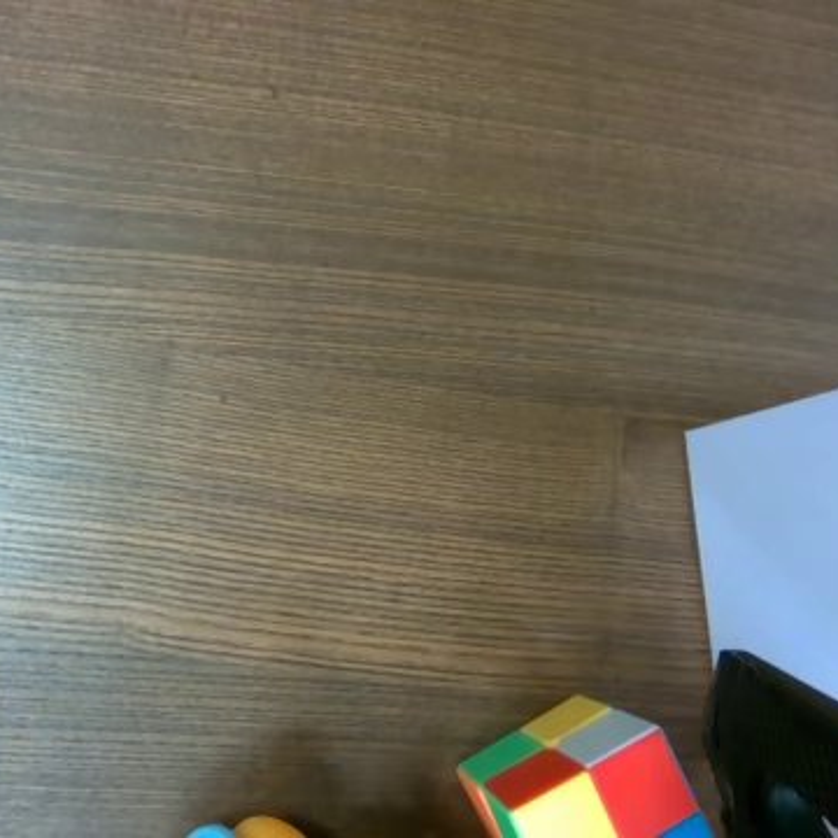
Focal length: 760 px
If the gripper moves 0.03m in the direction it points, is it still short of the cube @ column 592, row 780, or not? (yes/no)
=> yes
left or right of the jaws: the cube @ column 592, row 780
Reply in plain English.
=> Looks like right.
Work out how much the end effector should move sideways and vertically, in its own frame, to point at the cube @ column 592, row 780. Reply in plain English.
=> Move 0.066m right and 0.104m down.
